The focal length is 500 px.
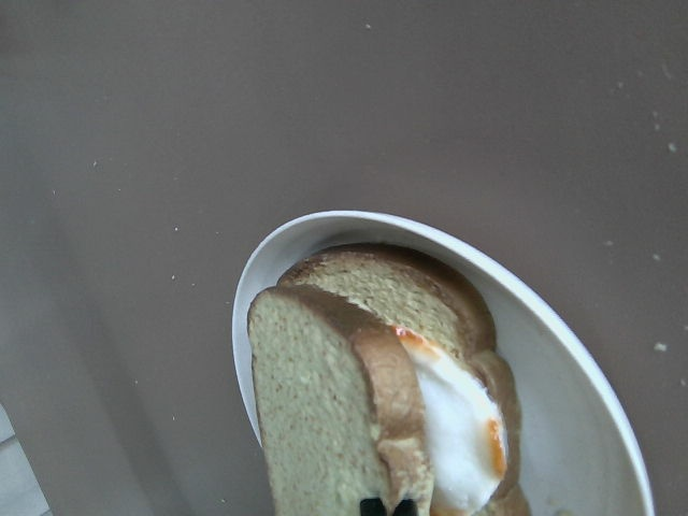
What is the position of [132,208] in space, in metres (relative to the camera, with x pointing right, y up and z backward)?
(-0.153, 0.035, -0.357)

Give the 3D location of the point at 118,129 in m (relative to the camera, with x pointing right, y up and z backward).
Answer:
(-0.152, 0.085, -0.334)

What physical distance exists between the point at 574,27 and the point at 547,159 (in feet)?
0.12

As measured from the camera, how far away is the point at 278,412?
0.18 meters

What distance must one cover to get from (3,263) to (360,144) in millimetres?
661

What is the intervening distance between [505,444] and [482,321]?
43mm

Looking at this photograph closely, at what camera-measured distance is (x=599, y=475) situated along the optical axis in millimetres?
170

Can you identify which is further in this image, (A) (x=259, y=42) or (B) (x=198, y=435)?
(B) (x=198, y=435)

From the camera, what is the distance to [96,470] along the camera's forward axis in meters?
0.68

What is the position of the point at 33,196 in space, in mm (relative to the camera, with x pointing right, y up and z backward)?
(-310, 60, -493)

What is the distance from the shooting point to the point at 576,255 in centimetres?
15.8

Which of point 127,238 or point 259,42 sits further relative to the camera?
point 127,238

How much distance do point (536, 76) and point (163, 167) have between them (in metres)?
0.23

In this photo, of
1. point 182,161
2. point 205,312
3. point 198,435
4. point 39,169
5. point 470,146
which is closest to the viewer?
point 470,146

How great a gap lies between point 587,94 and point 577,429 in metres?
0.11

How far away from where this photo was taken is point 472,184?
0.574 feet

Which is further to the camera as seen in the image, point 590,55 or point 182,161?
point 182,161

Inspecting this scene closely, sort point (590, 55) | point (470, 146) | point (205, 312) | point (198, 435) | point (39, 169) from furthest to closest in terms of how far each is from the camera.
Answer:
point (39, 169)
point (198, 435)
point (205, 312)
point (470, 146)
point (590, 55)

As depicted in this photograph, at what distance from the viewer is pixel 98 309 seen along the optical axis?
1.540 ft

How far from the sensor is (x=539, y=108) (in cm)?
15.2

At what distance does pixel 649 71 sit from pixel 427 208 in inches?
3.26

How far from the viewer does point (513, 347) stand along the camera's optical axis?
17.9 centimetres

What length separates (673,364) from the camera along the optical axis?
0.15 m
